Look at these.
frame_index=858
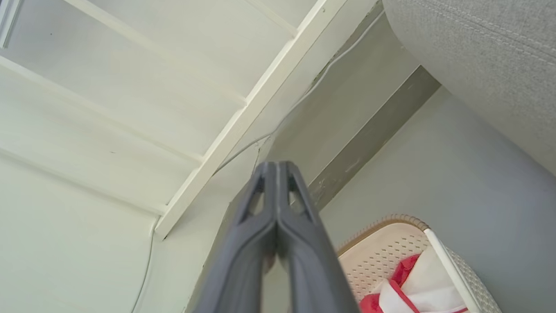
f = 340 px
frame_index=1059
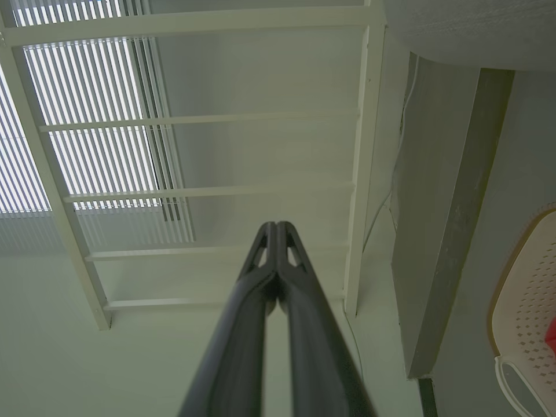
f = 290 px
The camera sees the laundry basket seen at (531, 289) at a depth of 43.2 cm.
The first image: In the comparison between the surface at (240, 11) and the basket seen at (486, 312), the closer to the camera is the basket seen at (486, 312).
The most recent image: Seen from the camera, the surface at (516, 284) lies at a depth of 43.5 cm.
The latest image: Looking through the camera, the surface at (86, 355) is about 95.8 cm away.
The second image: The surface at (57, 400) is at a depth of 89.6 cm.
